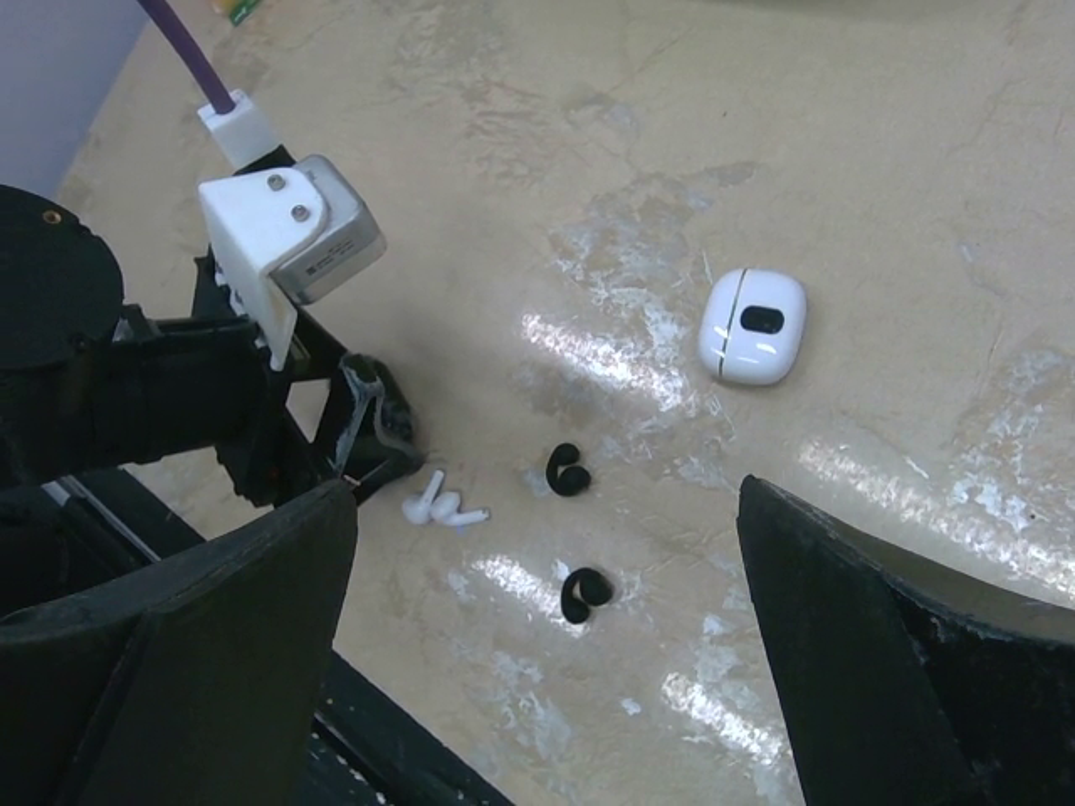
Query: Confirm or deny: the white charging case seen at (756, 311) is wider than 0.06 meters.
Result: Nope
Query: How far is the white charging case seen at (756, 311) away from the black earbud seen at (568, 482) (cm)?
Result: Approximately 12.0 centimeters
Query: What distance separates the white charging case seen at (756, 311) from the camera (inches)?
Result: Approximately 11.7 inches
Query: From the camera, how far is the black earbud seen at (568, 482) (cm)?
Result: Approximately 32.7 centimeters
